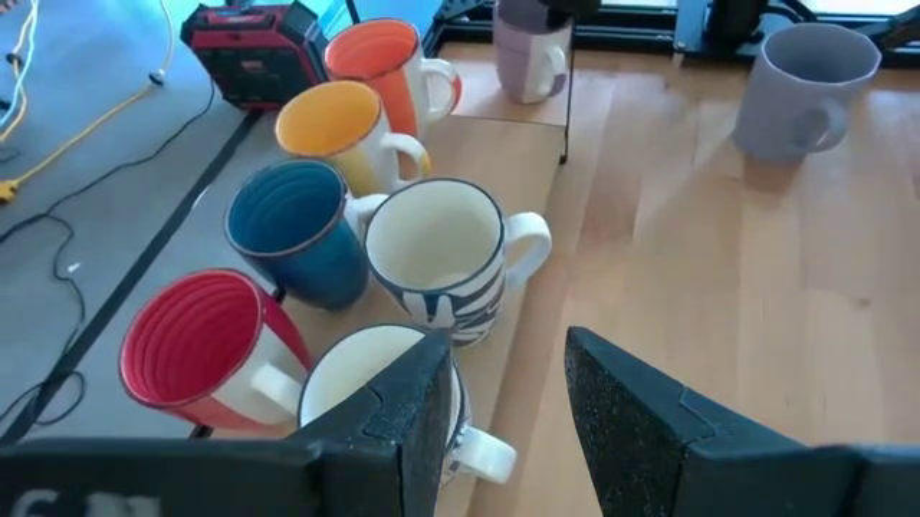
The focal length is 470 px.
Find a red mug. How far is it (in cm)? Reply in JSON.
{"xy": [212, 339], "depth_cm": 31.4}
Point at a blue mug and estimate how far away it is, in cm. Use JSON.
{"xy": [295, 216], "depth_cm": 35.8}
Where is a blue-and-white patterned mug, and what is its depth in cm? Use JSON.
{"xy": [442, 236], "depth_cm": 29.9}
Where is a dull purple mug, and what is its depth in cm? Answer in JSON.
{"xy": [528, 38], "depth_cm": 46.1}
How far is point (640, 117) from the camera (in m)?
0.522
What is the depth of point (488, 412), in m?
0.327
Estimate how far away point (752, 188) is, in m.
0.448
